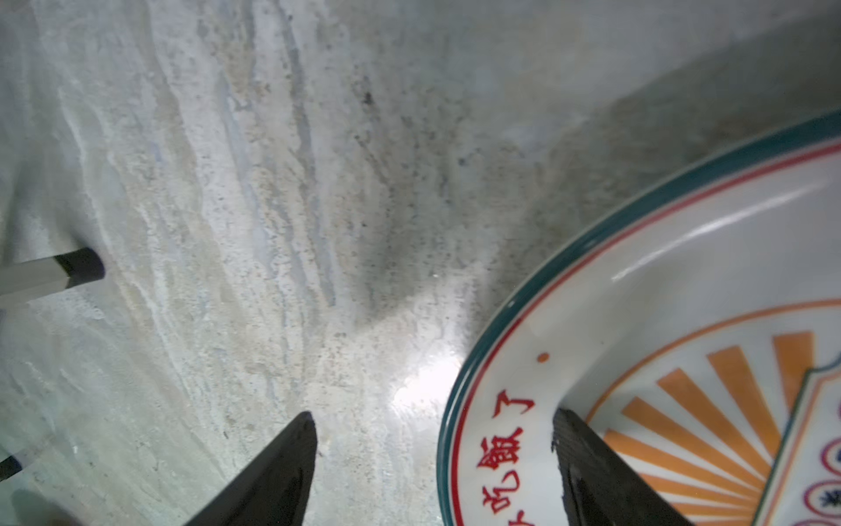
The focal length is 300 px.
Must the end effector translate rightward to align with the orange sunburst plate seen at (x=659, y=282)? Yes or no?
Yes.

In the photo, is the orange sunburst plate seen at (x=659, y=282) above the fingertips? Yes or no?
Yes.

